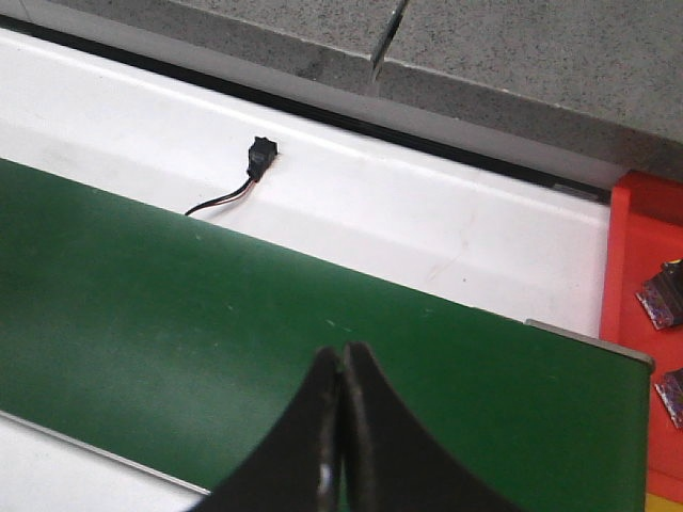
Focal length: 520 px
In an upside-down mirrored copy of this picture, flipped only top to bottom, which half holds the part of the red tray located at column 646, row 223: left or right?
Right
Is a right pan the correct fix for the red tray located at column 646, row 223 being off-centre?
Yes
